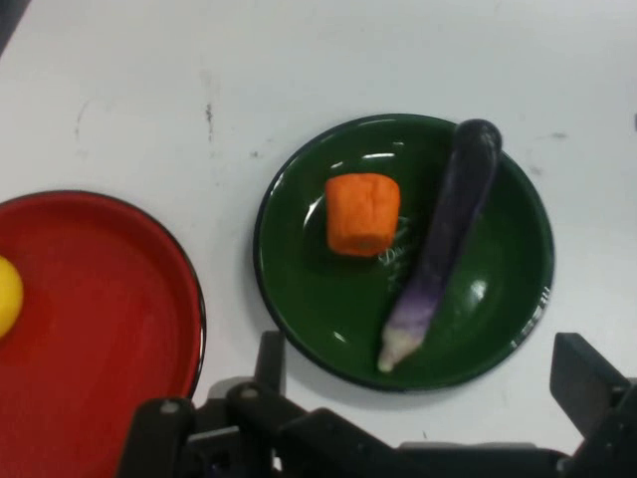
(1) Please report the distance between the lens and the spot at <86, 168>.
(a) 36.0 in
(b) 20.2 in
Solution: b
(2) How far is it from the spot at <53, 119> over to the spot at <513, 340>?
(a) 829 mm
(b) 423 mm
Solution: b
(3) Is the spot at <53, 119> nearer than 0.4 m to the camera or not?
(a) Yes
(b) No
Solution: b
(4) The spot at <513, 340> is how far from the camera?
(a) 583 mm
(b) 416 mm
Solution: b
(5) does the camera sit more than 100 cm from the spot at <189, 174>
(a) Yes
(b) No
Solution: b
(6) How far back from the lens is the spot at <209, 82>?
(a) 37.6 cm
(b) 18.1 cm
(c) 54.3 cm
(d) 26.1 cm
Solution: c
